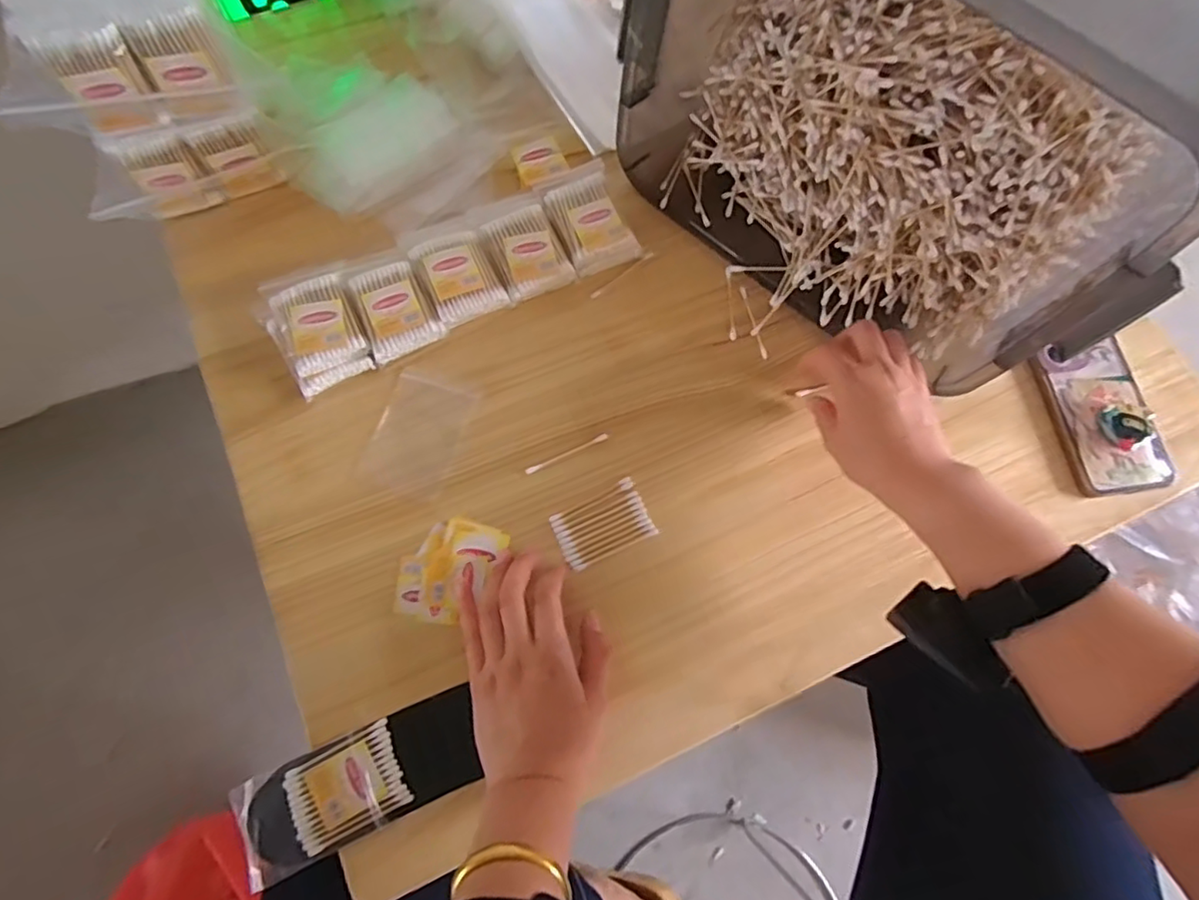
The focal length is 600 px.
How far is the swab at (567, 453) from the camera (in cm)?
48.0
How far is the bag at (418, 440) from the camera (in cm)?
48.2
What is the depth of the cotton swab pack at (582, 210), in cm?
52.3
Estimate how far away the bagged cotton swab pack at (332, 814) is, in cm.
39.9
